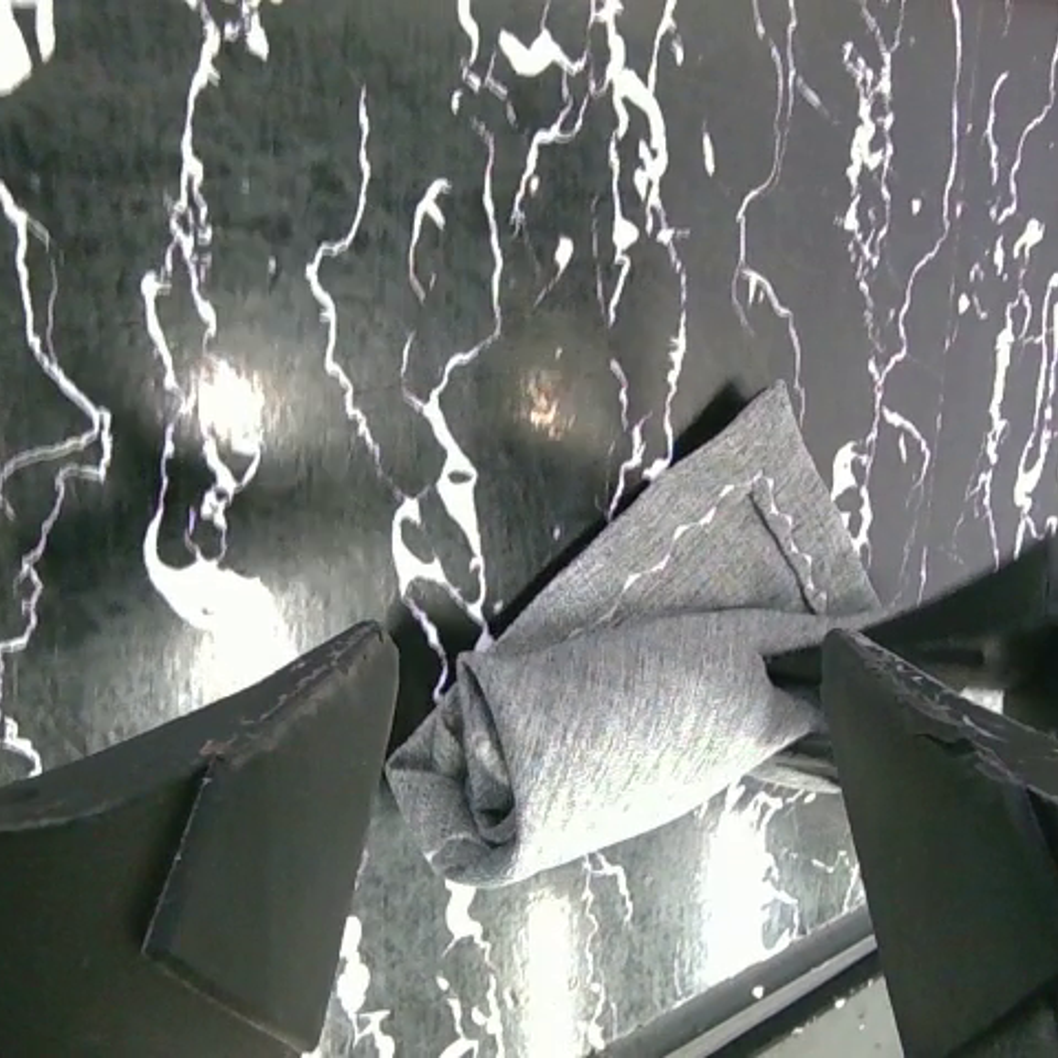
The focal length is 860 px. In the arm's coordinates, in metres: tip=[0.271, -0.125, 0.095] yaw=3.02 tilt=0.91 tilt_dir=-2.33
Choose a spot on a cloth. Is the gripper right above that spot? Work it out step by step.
Cloth: at (629, 695)
Going straight down, the gripper lands at: (407, 561)
Offset right in the picture ~ 0.043 m
Offset up in the picture ~ -0.034 m
Picture right, in the arm's axes = (cos(yaw), sin(yaw)) = (cos(3.02), sin(3.02)) = (-0.993, 0.121)
Picture up, in the arm's axes = (-sin(yaw), cos(yaw)) = (-0.121, -0.993)
Move = offset right * picture right + offset up * picture up = 0.043 * (-0.993, 0.121) + (-0.034) * (-0.121, -0.993) = (-0.039, 0.039) m
Goal = tip + move = (0.271, -0.125) + (-0.039, 0.039) = (0.232, -0.086) m
Length of the move = sqrt((-0.039)**2 + 0.039**2) = 0.055 m
Lined up (within 0.02 m)? 0.055 >= 0.02, so no
